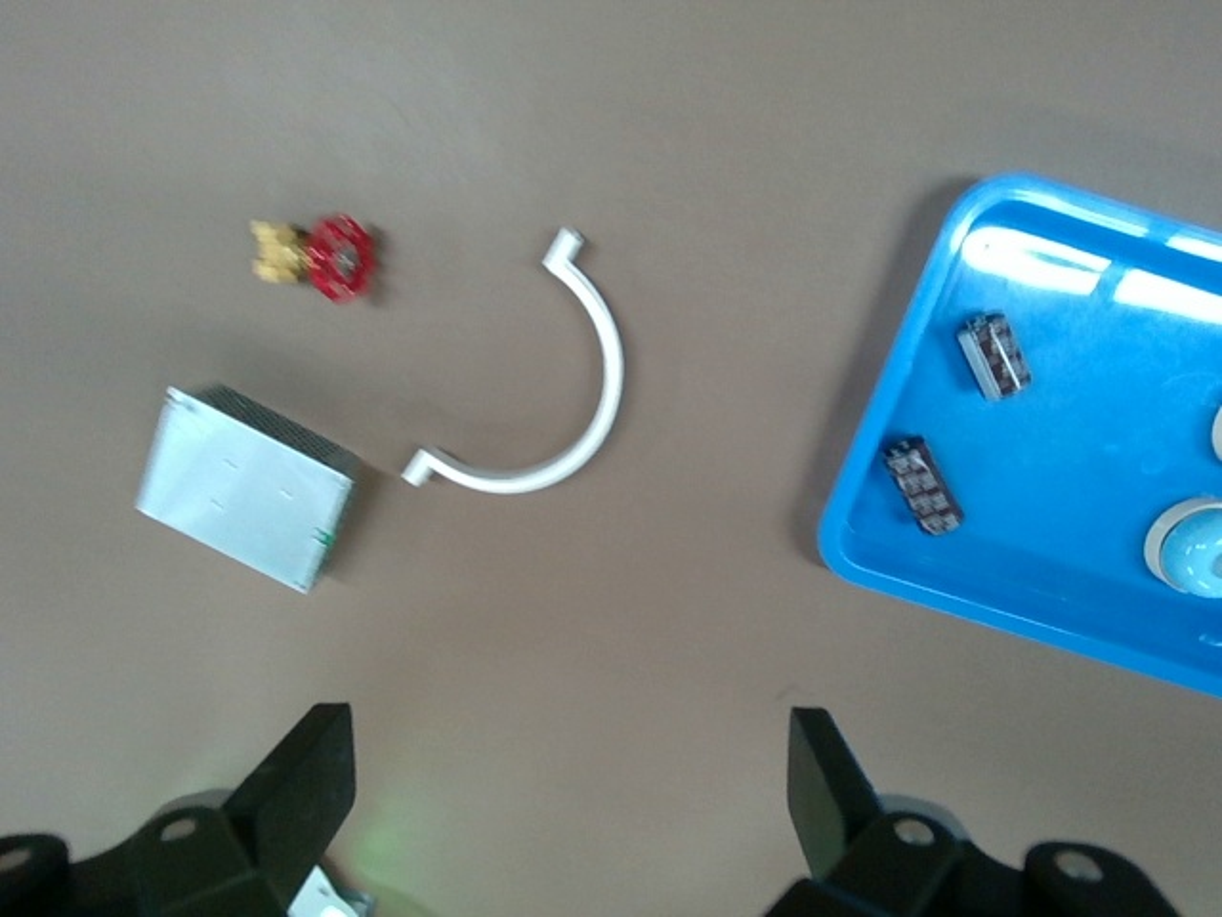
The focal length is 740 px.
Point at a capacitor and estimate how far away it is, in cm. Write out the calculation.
Location: (919, 484)
Edges: (898, 442), (946, 531)
Size in the image = √((946 − 898)² + (531 − 442)²) = 101 px
Physical size ≈ 6.5 cm
Distance from the camera = focal length × physical size ÷ size in the image = 740 × 6.5 ÷ 101 = 47.6 cm
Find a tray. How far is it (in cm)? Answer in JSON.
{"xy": [900, 556], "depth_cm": 50.2}
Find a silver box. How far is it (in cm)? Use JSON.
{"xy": [245, 488], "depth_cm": 49.6}
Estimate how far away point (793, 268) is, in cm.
46.1
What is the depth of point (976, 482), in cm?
49.0
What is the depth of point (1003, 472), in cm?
48.6
